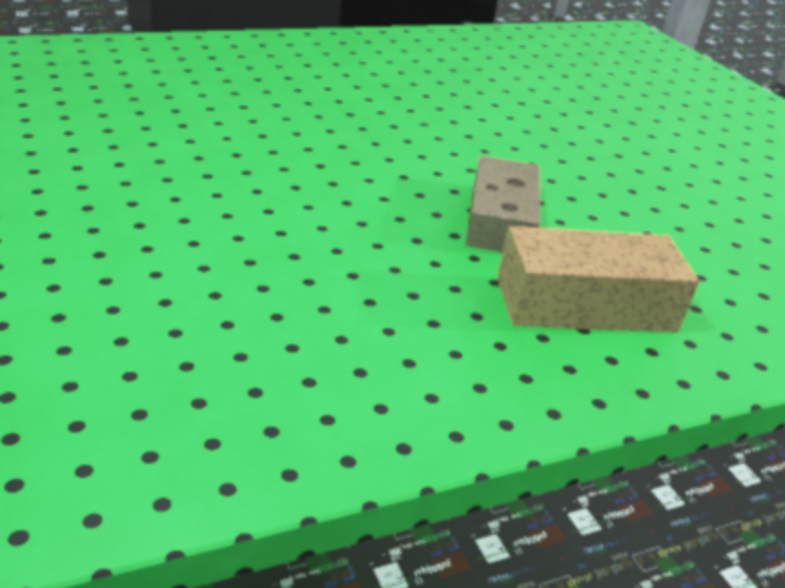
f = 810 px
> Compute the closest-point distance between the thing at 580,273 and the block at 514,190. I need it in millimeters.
30 mm
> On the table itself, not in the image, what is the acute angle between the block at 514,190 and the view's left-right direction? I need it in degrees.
82°
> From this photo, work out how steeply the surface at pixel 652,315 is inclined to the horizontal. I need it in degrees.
90°
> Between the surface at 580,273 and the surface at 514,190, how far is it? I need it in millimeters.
139 mm
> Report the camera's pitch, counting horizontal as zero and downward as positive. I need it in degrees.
35°
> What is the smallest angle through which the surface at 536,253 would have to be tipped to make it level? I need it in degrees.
0°
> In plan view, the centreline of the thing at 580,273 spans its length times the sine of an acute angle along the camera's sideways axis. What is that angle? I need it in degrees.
80°
